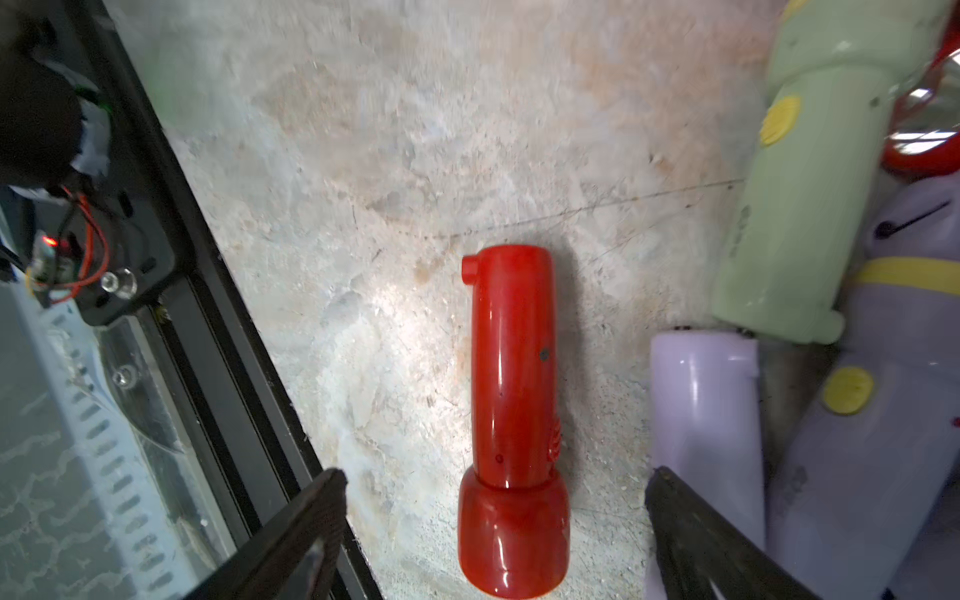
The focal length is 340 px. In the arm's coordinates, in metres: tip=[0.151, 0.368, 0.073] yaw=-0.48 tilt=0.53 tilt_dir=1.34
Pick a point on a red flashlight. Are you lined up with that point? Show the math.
Red flashlight: pixel (515, 503)
Spot straight below the gripper: (502, 444)
Error right in the picture: about 0.005 m
Error up in the picture: about -0.019 m
Picture right, in the arm's axes = (cos(yaw), sin(yaw)) = (cos(-0.48), sin(-0.48)) = (0.887, -0.462)
Picture up, in the arm's axes = (-sin(yaw), cos(yaw)) = (0.462, 0.887)
Move = error right * picture right + error up * picture up = 0.005 * (0.887, -0.462) + (-0.019) * (0.462, 0.887) = (-0.004, -0.019) m
Goal = tip + move = (0.151, 0.368) + (-0.004, -0.019) = (0.147, 0.349) m
Distance to move = sqrt((-0.004)^2 + (-0.019)^2) = 0.019 m
Lined up (within 0.02 m)? 0.019 < 0.02, so yes
